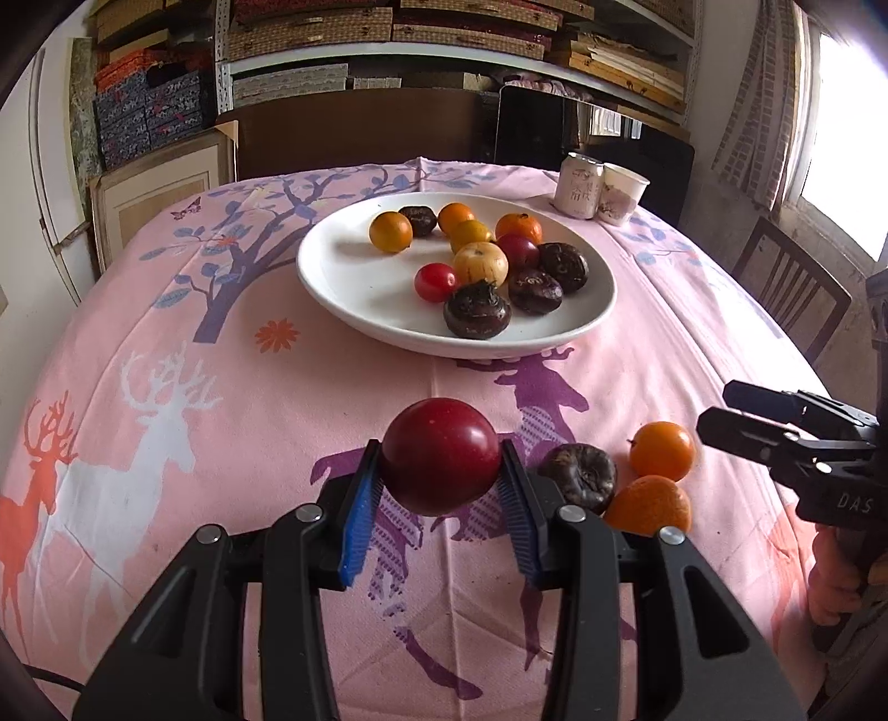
narrower than 70 mm, the dark red plum at (440, 455)? Answer yes or no. Yes
Range to the dark red plum at (440, 455)? Measure in mm. Close to 97 mm.
Depth of the white plate at (334, 278) from the viewer? Measure in mm. It's about 250 mm away.
